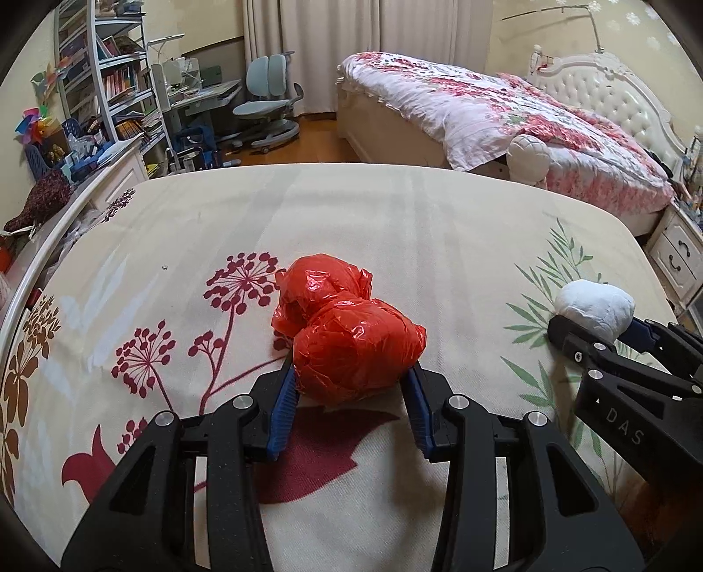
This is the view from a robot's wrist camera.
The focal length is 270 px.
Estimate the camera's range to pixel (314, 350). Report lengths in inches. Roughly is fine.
About 4in
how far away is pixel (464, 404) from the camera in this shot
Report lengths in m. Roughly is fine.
About 0.07m
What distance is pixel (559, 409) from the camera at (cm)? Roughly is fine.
About 10cm
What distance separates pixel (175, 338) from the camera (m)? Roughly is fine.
About 0.14m
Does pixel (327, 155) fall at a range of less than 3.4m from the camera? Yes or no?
Yes
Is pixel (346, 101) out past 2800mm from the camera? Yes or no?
No
